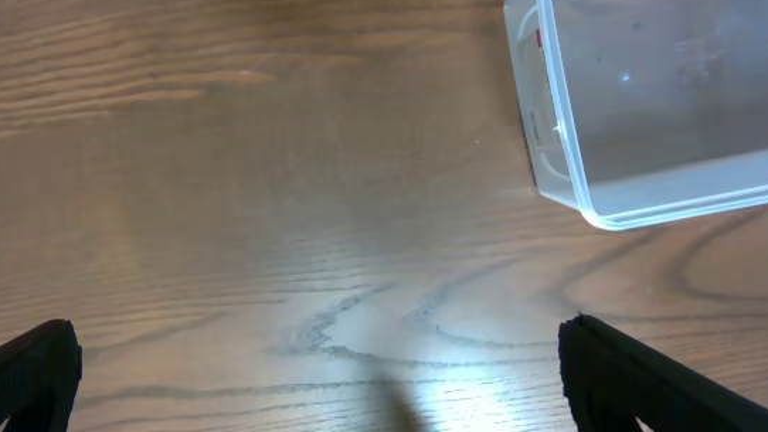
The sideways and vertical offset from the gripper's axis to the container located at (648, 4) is 0.245 m right and 0.037 m up.
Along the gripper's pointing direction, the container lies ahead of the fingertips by 0.313 m.
